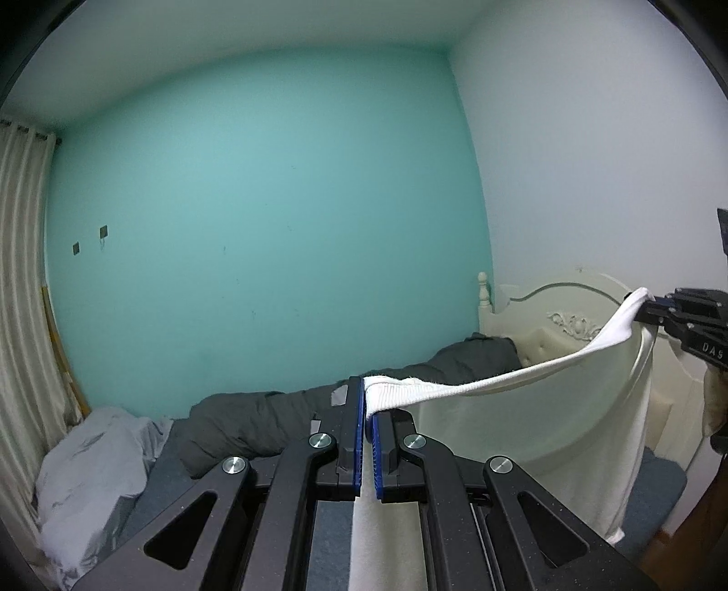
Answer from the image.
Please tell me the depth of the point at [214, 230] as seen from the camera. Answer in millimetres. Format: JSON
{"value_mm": 1242}
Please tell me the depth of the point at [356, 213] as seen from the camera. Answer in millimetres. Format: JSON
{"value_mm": 1393}
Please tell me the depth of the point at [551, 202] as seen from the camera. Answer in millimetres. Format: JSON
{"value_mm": 954}
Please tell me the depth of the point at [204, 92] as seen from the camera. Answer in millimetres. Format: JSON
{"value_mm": 1085}
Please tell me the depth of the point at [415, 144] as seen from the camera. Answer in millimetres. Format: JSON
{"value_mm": 1375}
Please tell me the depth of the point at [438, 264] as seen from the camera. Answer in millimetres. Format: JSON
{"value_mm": 1521}
